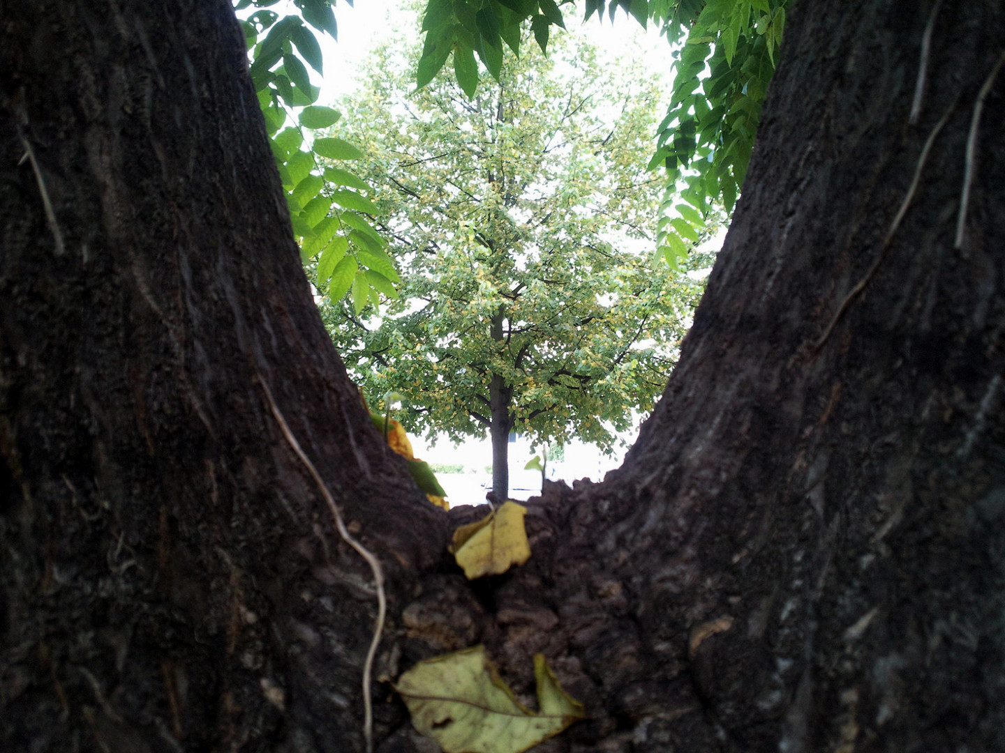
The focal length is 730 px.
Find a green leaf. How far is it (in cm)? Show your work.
Location: (433, 55)
Edges: (417, 88), (451, 26)
Size in pixels = sqrt((451 - 417)^2 + (88 - 26)^2) = 71 px
True size ≈ 7.8 cm
Distance = focal length * true size / size in pixels = 730 * 7.8 / 71 = 80.2 cm
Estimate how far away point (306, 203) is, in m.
0.864
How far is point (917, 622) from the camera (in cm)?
40.8
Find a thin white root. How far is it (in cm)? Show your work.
Location: (890, 232)
Edges: (817, 351), (956, 102)
Size in pixels = sqrt((956 - 817)^2 + (351 - 102)^2) = 285 px
True size ≈ 17.0 cm
Distance = focal length * true size / size in pixels = 730 * 17.0 / 285 = 43.5 cm
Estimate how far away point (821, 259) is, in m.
0.476
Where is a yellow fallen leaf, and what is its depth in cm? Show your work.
Location: (413, 462)
Edges: (365, 399), (448, 509)
Size in pixels = sqrt((448 - 365)^2 + (509 - 399)^2) = 138 px
True size ≈ 11.9 cm
Distance = focal length * true size / size in pixels = 730 * 11.9 / 138 = 62.9 cm
